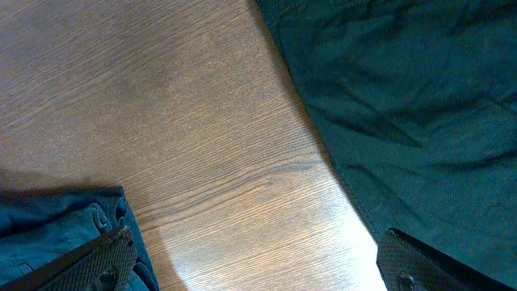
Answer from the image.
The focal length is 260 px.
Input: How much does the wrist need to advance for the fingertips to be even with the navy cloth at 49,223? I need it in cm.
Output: 16.9 cm
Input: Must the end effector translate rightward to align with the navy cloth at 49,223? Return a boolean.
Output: false
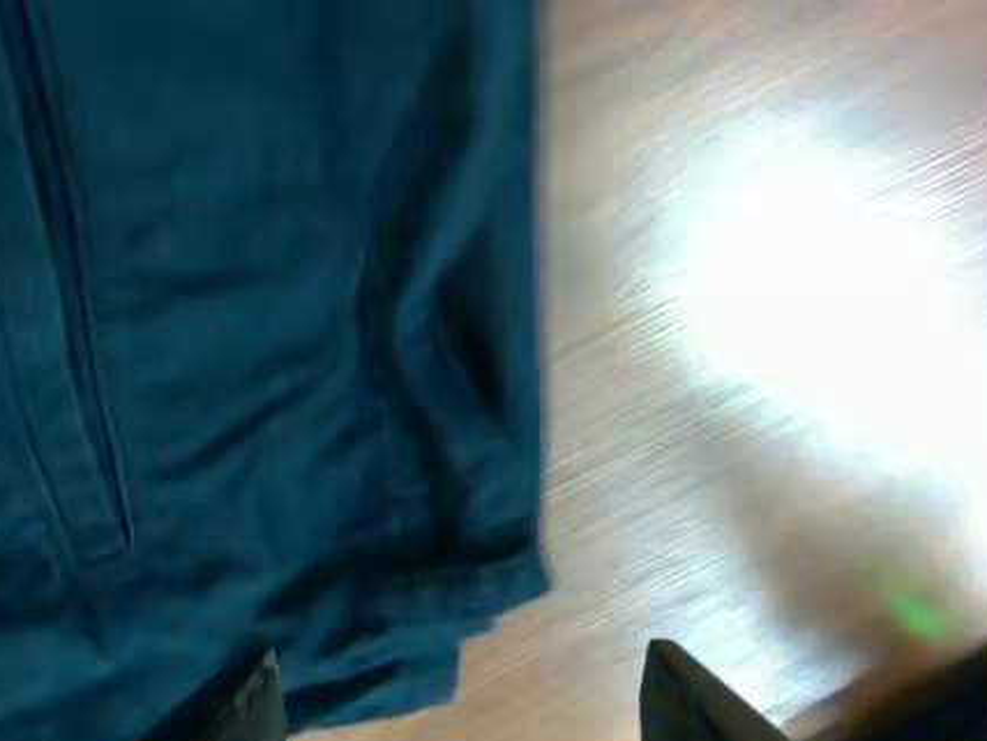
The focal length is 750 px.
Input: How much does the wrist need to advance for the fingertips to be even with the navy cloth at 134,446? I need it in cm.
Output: 9.6 cm
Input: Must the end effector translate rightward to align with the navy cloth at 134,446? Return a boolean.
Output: false
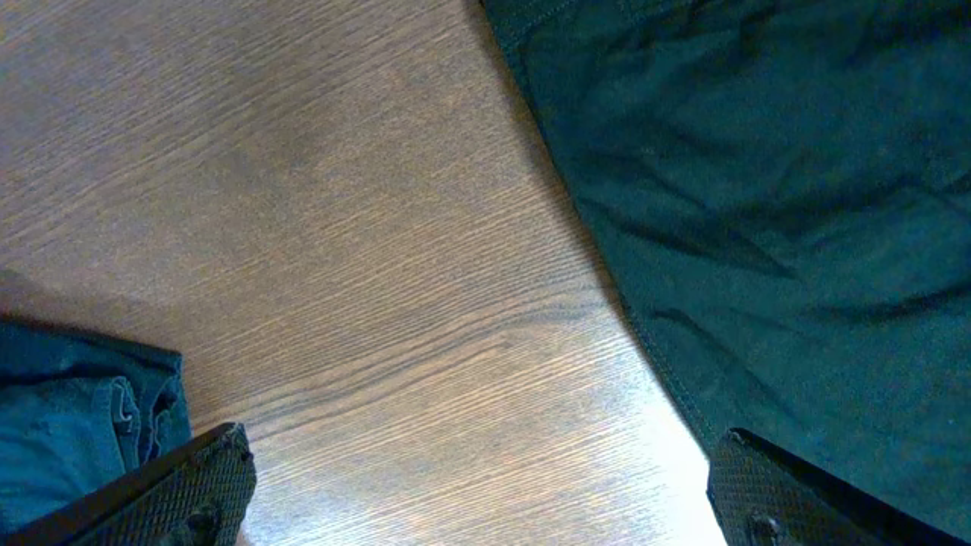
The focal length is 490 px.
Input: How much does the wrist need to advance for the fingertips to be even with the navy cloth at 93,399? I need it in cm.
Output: 15.6 cm
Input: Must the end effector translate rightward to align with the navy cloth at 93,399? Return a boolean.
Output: false
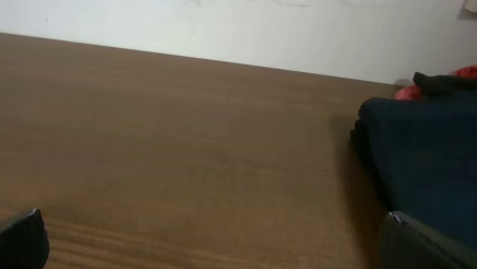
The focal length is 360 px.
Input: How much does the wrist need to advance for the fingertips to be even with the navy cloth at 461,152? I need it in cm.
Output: 23.8 cm
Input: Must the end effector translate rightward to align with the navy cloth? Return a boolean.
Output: true
